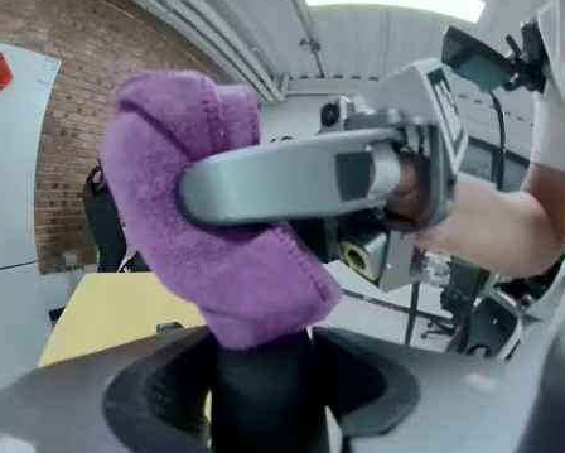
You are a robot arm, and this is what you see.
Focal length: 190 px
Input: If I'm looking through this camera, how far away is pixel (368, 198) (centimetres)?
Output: 9.8 centimetres, roughly.
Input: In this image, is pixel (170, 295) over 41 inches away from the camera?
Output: nope
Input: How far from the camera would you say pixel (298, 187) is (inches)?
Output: Roughly 3.2 inches from the viewpoint.
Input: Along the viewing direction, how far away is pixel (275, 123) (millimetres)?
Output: 2644 millimetres.
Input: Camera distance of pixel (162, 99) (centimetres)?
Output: 6.3 centimetres from the camera.
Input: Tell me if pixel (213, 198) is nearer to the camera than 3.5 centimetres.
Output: nope
